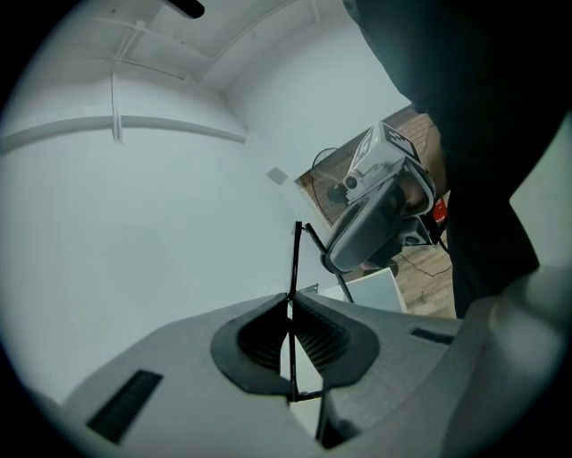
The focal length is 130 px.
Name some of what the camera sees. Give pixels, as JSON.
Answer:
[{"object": "glasses", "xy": [295, 255]}]

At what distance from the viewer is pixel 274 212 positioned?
1.21 meters

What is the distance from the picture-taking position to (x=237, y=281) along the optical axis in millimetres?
596

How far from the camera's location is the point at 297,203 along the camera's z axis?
1.58m

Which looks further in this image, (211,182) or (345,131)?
(345,131)

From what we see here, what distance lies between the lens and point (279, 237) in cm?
105.9

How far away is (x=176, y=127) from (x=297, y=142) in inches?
45.11

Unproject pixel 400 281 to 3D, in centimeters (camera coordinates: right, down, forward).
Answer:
(123.3, 59.3, 115.3)

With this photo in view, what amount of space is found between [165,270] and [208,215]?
34.9 centimetres

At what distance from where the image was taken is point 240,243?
28.83 inches

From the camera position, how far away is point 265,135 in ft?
4.65

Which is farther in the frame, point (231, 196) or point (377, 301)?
point (231, 196)

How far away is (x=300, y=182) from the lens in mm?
1674

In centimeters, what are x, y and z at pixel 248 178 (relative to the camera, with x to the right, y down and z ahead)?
(-34.3, -43.3, 114.2)

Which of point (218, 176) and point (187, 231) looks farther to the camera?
point (218, 176)

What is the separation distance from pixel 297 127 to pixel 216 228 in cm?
135.4

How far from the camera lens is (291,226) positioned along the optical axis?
4.337 feet

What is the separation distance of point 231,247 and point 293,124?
1425 millimetres
